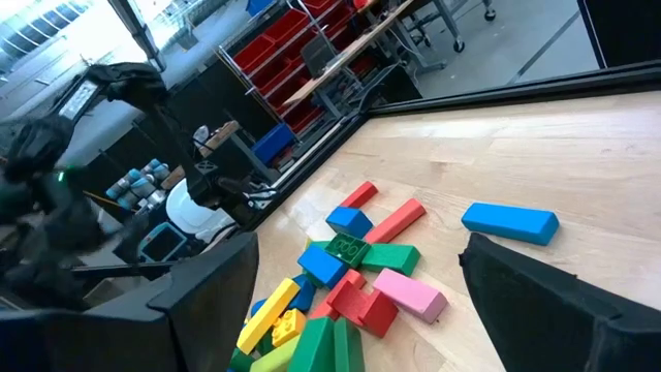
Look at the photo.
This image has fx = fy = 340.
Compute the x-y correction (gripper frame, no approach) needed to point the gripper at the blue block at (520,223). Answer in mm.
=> right 139 mm and down 64 mm
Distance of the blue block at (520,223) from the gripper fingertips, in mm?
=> 209 mm
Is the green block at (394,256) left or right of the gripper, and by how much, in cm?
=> right 5.1 cm
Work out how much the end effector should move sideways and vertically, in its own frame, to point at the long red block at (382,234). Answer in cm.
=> right 4.6 cm and down 12.6 cm
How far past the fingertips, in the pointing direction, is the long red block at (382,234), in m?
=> 0.240 m
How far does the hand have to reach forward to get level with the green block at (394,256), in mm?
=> 194 mm
